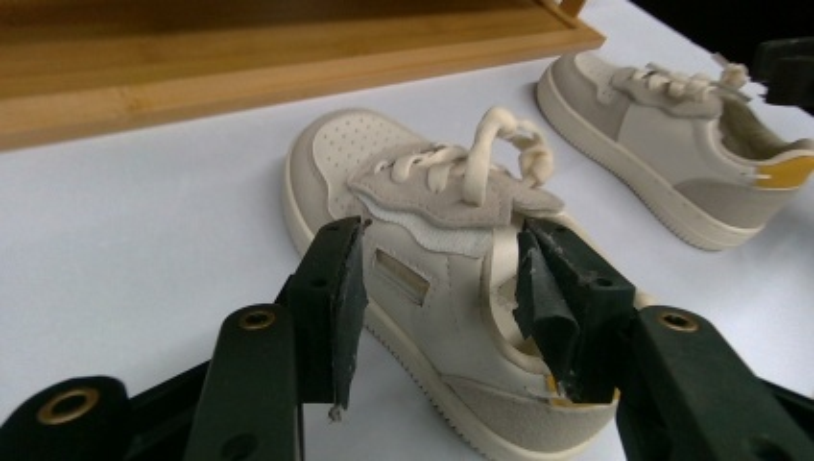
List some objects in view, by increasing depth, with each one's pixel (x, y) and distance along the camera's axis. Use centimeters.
white sneaker: [440, 254]; 12.3 cm
wooden shoe rack: [70, 68]; 19.9 cm
white sneaker: [692, 148]; 23.0 cm

